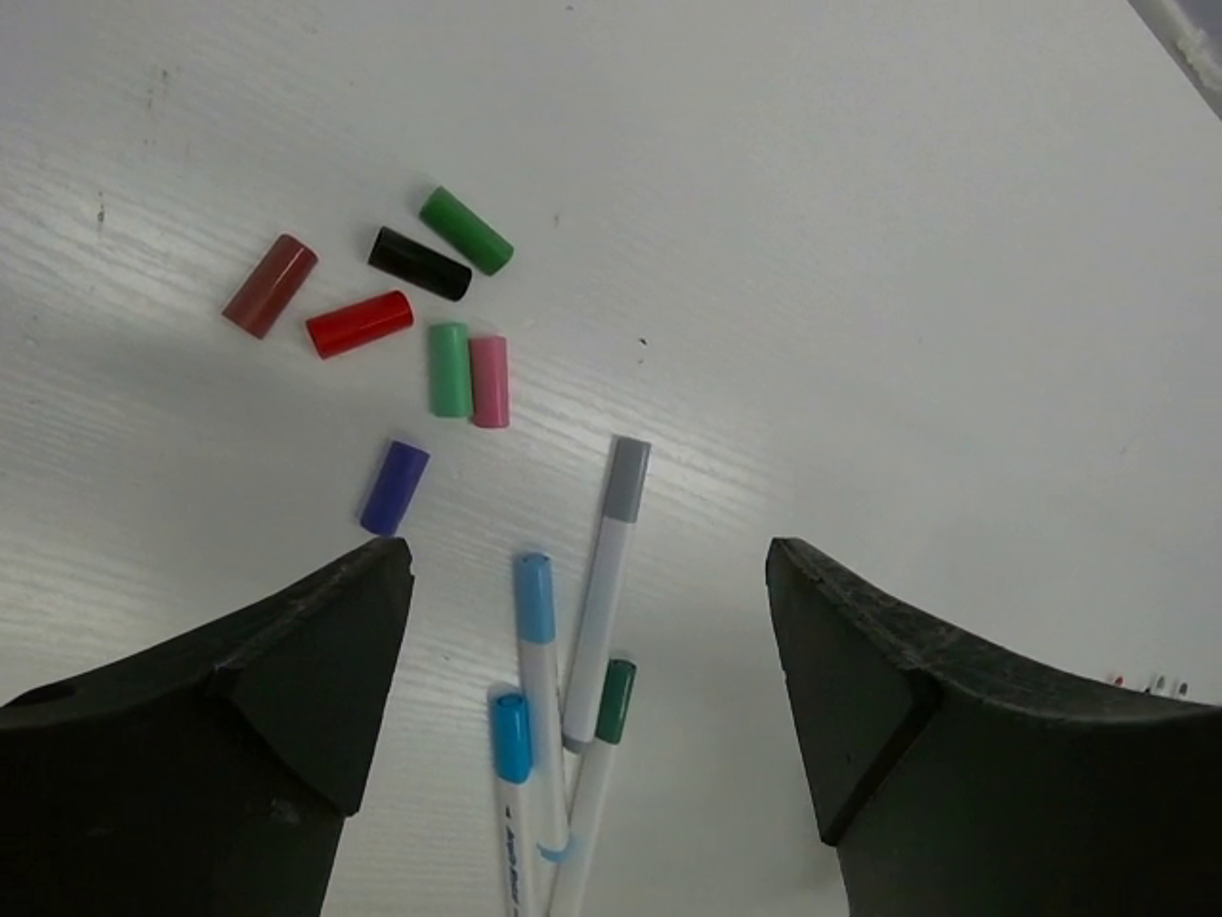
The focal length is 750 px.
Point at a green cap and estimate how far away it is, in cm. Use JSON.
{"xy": [621, 673], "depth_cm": 29.0}
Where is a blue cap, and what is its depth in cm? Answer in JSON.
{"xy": [510, 725], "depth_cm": 27.0}
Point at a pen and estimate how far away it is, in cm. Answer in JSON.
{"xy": [631, 459], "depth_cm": 27.9}
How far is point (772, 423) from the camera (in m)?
0.31
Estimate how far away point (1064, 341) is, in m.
0.39
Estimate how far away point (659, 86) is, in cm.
26.5
